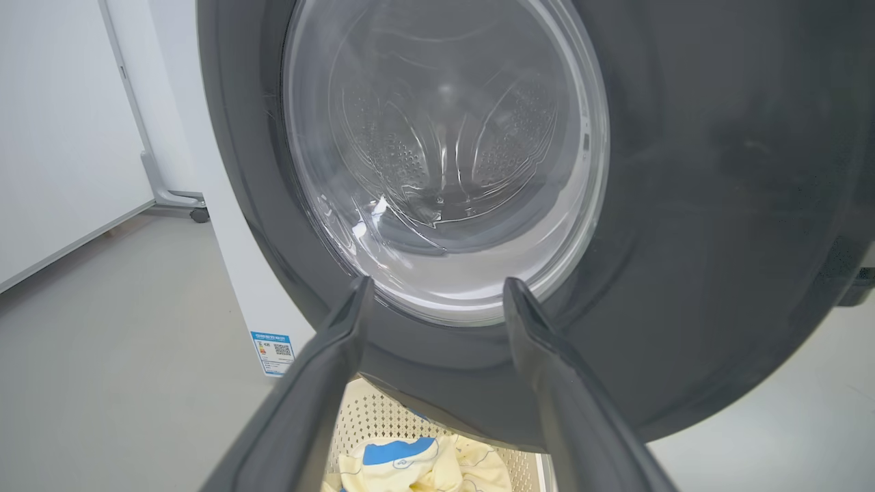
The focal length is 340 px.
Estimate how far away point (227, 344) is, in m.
0.682
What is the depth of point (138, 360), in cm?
63.4
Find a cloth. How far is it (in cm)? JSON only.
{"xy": [451, 463], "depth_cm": 36.8}
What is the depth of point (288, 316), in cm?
51.1
